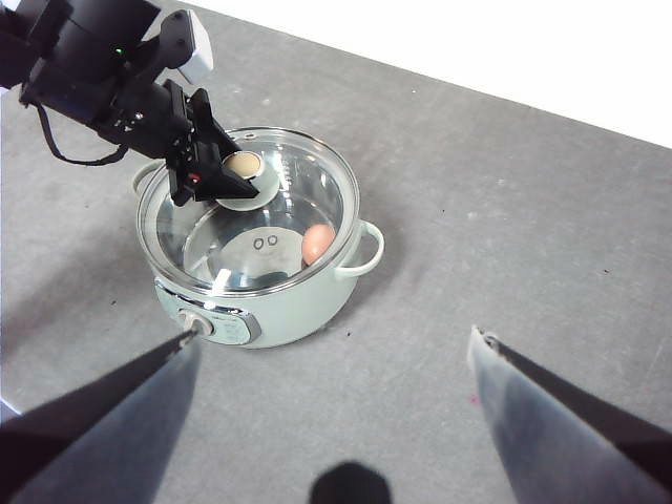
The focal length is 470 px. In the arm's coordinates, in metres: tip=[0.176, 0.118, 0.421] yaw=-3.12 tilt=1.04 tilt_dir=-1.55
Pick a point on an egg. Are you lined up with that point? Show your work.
Egg: at (317, 242)
Going straight down, the gripper lands: below the image
Error right in the image ≈ -0.028 m
Error up in the image ≈ 0.293 m
Image right, in the arm's axes = (cos(yaw), sin(yaw)) = (cos(-3.12), sin(-3.12)) = (-1.000, -0.022)
Image up, in the arm's axes = (-sin(yaw), cos(yaw)) = (0.022, -1.000)
Move = error right × image right + error up × image up = -0.028 × (-1.000, -0.022) + 0.293 × (0.022, -1.000) = (0.034, -0.292) m
Target = tip + move = (0.176, 0.118) + (0.034, -0.292) = (0.210, -0.174) m
Distance to move = √(0.034² + (-0.292)²) = 0.294 m
Lined up (within 0.02 m)? 0.294 ≥ 0.02, so no
